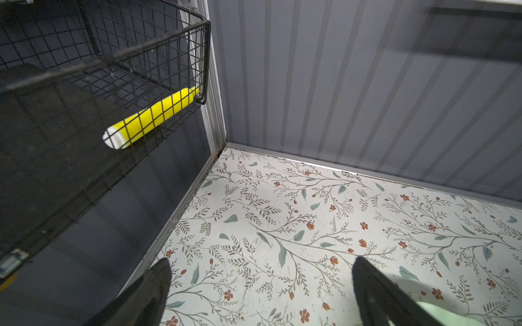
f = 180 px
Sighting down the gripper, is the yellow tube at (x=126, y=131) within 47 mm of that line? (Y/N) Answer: N
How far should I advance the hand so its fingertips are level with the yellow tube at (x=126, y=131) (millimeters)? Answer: approximately 64 mm
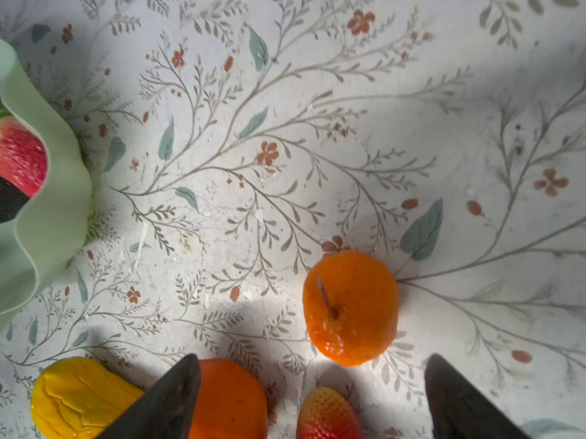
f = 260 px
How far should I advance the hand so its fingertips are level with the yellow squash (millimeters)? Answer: approximately 56 mm
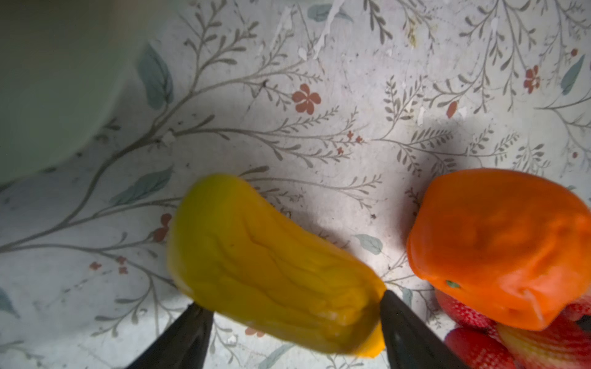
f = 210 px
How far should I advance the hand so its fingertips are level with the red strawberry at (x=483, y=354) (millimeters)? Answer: approximately 10 mm
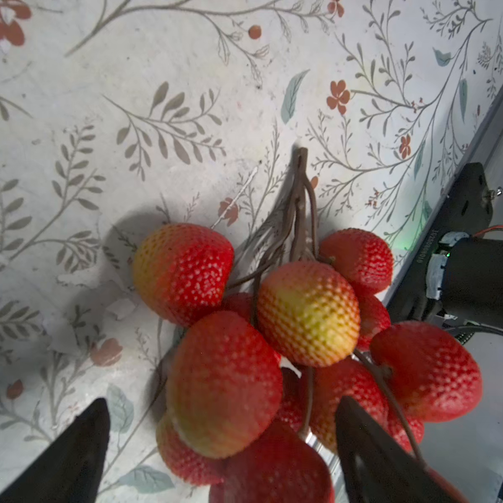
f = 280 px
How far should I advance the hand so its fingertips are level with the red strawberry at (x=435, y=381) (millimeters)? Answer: approximately 11 mm
